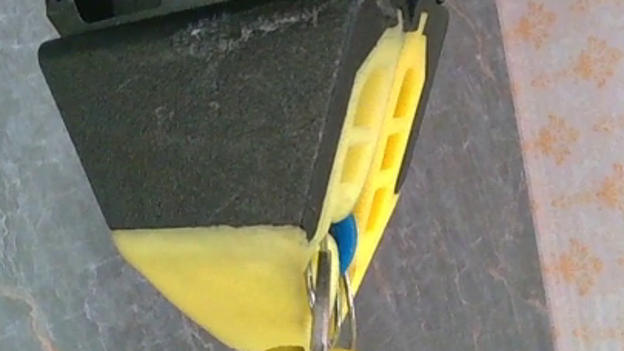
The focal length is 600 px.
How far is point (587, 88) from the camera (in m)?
0.66
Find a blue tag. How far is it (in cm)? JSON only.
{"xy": [342, 240], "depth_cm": 10.5}
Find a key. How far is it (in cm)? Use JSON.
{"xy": [324, 313], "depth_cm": 8.7}
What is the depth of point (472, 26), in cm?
70.0
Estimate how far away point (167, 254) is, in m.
0.10
